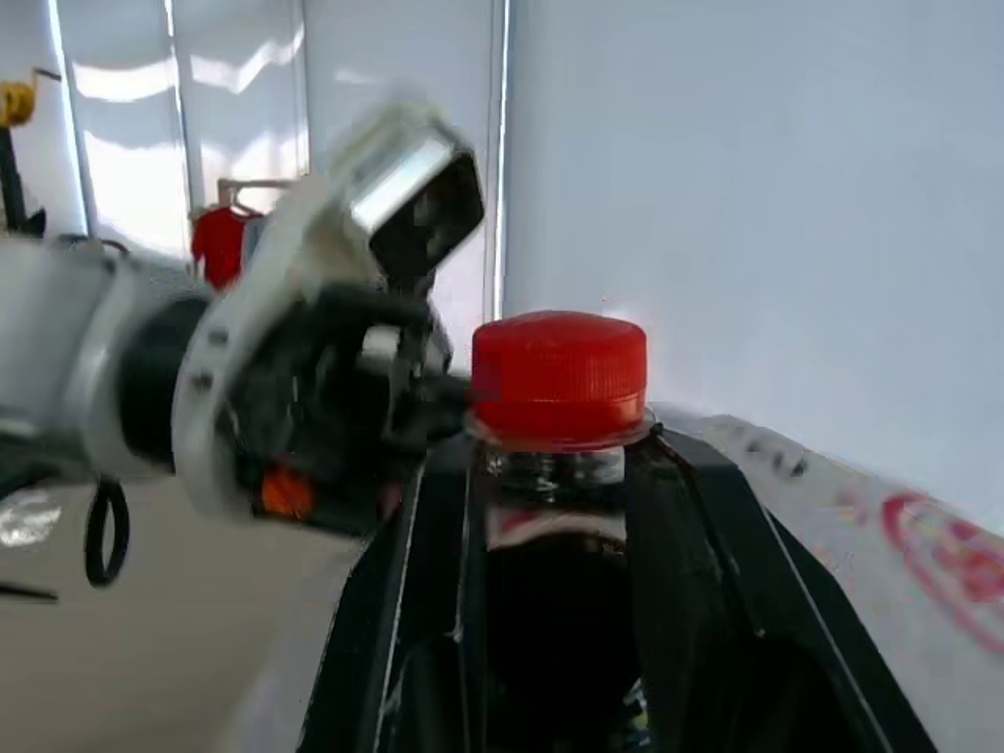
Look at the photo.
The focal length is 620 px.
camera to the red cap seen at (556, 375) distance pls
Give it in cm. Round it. 8 cm
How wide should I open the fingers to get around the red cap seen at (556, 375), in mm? 24 mm
